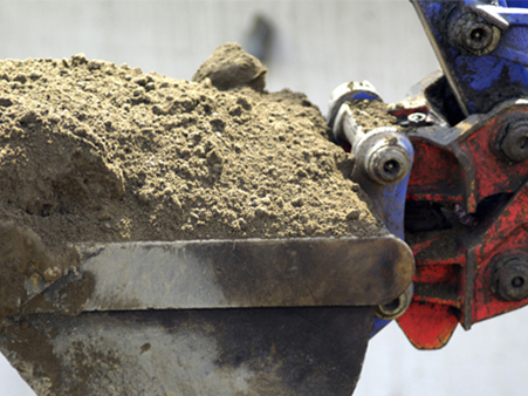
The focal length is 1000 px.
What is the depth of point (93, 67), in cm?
123.2
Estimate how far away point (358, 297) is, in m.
1.13
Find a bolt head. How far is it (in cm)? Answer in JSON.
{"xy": [473, 33], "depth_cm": 118.6}
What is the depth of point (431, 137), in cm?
120.5
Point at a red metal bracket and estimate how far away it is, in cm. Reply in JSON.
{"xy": [481, 218], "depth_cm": 127.0}
